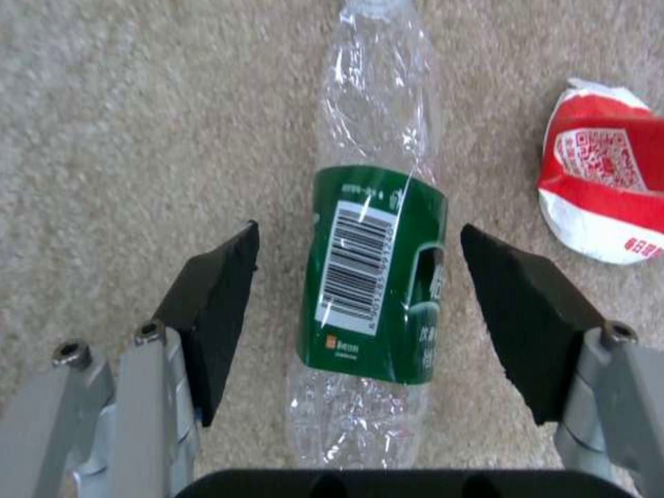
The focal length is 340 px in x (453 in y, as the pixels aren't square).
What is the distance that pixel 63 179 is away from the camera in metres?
0.146

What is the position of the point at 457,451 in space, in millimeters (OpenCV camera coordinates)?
(74, 90, 196)

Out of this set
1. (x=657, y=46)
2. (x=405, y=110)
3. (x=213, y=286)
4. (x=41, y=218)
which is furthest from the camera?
(x=657, y=46)

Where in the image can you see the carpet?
(124, 124)

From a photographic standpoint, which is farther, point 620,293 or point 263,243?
point 620,293

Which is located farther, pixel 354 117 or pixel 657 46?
pixel 657 46

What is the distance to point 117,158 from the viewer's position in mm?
151

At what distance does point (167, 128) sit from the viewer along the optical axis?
15.6 cm

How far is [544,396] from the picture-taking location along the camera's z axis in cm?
9.2

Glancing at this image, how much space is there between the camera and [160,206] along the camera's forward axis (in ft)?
0.511

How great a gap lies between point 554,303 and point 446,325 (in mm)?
106

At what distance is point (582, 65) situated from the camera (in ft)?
0.698

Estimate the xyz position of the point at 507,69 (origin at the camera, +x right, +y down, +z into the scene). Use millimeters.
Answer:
(105, -81, 201)

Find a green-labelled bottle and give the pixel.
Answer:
(371, 277)

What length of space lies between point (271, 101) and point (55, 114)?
9.3 centimetres

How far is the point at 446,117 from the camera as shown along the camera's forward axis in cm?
19.2

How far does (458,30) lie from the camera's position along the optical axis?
0.192m

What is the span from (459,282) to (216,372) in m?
0.147

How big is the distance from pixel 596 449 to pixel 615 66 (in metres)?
0.226
